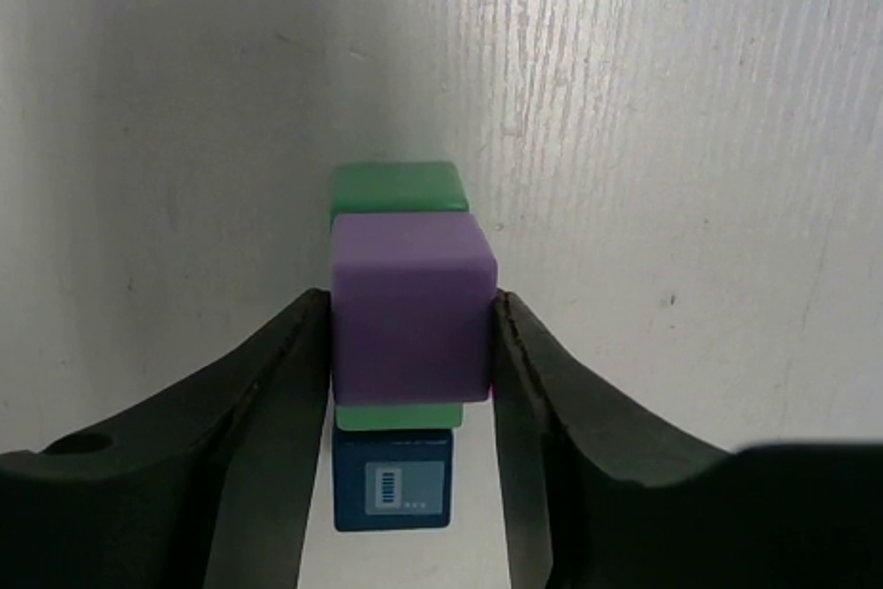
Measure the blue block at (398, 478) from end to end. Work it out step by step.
Actual size: about 2.9 cm
Edges: (334, 478), (451, 478)
Size in the image = 451 - 334 = 117 px
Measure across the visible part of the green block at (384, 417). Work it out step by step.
Actual size: about 3.0 cm
Edges: (336, 419), (462, 416)
Size in the image = sqrt((462 - 336)^2 + (419 - 416)^2) = 126 px
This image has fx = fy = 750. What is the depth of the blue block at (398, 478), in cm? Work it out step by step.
Distance from the camera = focal length * actual size / size in the image = 750 * 2.9 / 117 = 18.6 cm
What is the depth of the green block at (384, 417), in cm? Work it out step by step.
Distance from the camera = focal length * actual size / size in the image = 750 * 3.0 / 126 = 17.9 cm
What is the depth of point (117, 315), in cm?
19.5
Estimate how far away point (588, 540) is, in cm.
5.2
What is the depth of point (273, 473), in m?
0.096
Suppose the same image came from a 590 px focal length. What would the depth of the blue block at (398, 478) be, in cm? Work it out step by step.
Distance from the camera = focal length * actual size / size in the image = 590 * 2.9 / 117 = 14.6 cm
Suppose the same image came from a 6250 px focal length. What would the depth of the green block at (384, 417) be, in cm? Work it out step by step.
Distance from the camera = focal length * actual size / size in the image = 6250 * 3.0 / 126 = 148.8 cm
